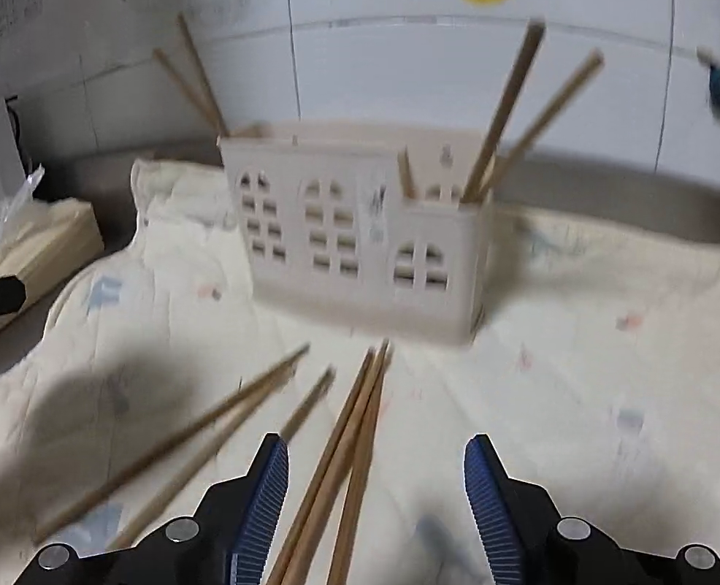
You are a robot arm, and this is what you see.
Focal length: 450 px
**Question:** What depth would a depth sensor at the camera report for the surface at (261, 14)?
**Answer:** 0.367 m

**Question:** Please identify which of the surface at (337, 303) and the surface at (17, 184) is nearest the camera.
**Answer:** the surface at (337, 303)

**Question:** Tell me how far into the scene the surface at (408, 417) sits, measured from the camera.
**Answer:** 0.266 m

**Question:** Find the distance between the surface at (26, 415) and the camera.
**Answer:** 0.278 m

